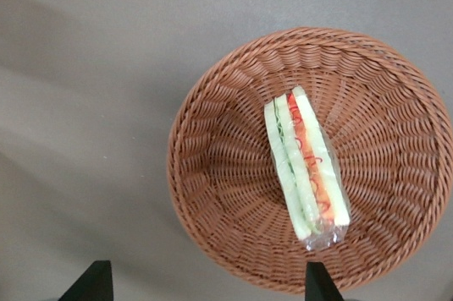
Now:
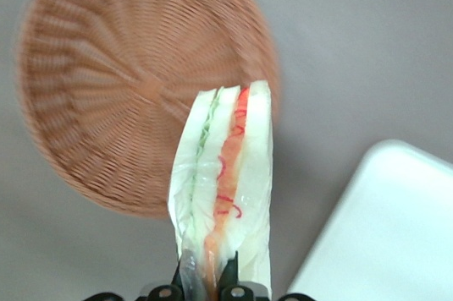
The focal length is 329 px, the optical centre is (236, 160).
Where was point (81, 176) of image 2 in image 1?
[228, 254]
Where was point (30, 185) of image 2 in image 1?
[155, 251]
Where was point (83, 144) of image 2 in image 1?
[223, 218]
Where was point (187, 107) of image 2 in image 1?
hidden
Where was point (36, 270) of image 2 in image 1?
out of view
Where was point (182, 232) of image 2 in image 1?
moved
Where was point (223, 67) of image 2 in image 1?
[378, 145]
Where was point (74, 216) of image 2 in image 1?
[200, 279]
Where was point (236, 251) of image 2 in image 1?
moved
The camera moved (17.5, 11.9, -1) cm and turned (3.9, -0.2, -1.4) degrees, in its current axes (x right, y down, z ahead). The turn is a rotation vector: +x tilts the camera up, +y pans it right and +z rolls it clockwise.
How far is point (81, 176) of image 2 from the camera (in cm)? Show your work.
Match in image 1: (228, 254)
Lens distortion: small
Without the rotation = (228, 254) rotated by (-3.9, 0.2, 1.4) degrees = (226, 279)
Parallax in x = 226 - 81 = 145 px
Pixels from centre = 226 - 236 = -10 px
Depth = (focal length · move right - pixels from centre · move ahead) / parallax = (329 · 17.5 - (-10) · (-1)) / 145 = (5757.5 - 10) / 145 = 5747.5 / 145 = 39.6 cm
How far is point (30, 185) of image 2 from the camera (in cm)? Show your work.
Match in image 1: (155, 251)
Lens distortion: small
Without the rotation = (155, 251) rotated by (-3.9, 0.2, 1.4) degrees = (152, 273)
Parallax in x = 152 - 30 = 122 px
Pixels from centre = 152 - 236 = -84 px
Depth = (focal length · move right - pixels from centre · move ahead) / parallax = (329 · 17.5 - (-84) · (-1)) / 122 = (5757.5 - 84) / 122 = 5673.5 / 122 = 46.5 cm
